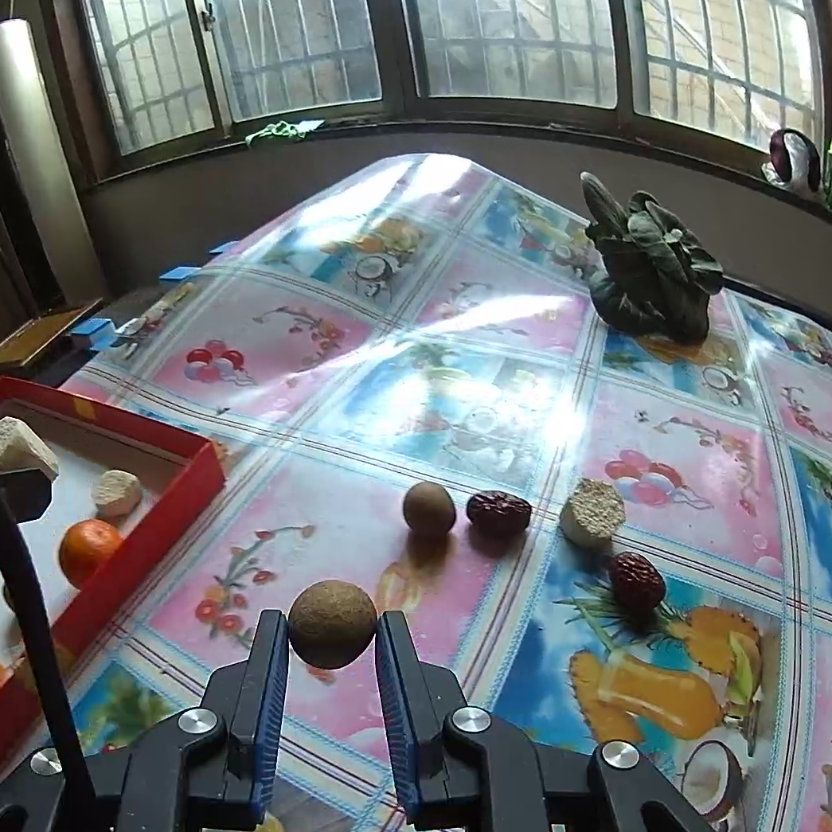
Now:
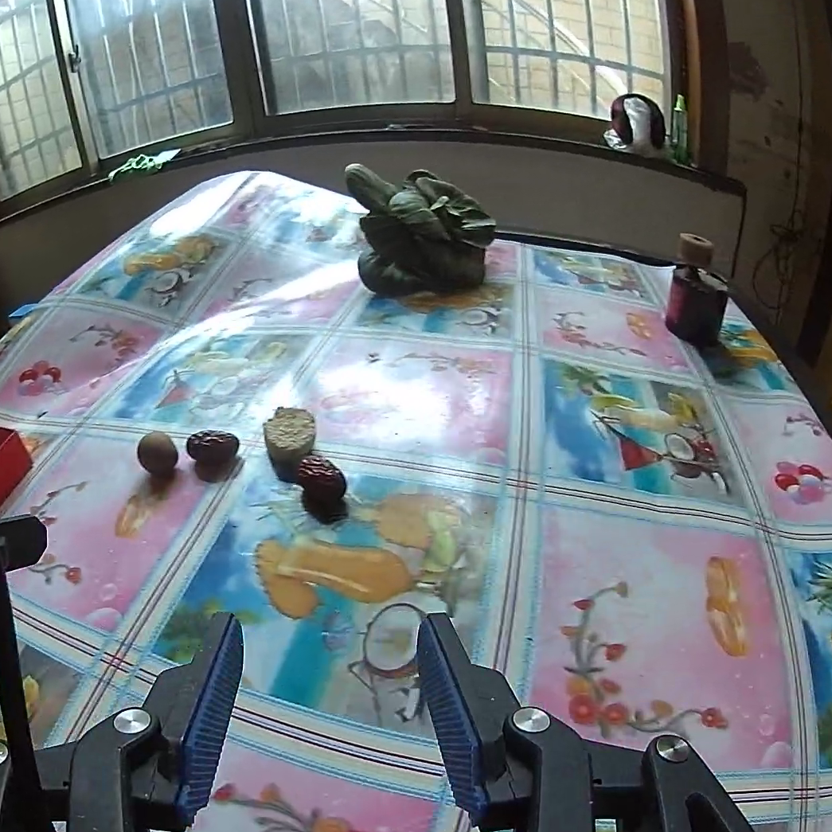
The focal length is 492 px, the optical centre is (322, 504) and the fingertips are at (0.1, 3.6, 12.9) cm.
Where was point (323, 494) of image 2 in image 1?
[642, 603]
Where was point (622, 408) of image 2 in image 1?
out of view
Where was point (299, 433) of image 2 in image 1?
[609, 517]
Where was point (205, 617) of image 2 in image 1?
[521, 752]
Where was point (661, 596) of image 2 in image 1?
out of view
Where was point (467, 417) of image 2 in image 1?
[745, 514]
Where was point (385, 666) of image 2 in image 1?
[700, 810]
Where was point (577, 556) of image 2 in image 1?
out of view
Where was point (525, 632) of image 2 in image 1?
[800, 771]
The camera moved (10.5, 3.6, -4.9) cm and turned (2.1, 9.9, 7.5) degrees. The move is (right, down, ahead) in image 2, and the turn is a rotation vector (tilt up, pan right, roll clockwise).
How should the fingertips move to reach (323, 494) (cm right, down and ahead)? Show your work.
In image 1: (642, 603)
Lens distortion: too large to triangulate
Estimated depth ≈ 23.6 cm
Right of the camera = (x - centre x) × depth / focal length = (323 - 322) × 23.6 / 492 = 0.0 cm
Down from the camera = (y - centre y) × depth / focal length = (494 - 504) × 23.6 / 492 = -0.5 cm
From the fingertips = (right, down, depth) - fingertips = (0.0, -0.5, 23.6) - (0.1, 3.6, 12.9) = (-0.1, -4.1, 10.7) cm
Between the fingers? no
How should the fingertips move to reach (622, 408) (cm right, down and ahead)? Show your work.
In image 1: out of view, so can't triangulate
Estimated depth ≈ 26.8 cm
Right of the camera ≈ 19.1 cm
Down from the camera ≈ -6.1 cm
From the fingertips = (right, down, depth) - fingertips = (19.1, -6.1, 26.8) - (0.1, 3.6, 12.9) = (19.0, -9.7, 13.9) cm
Between the fingers? no
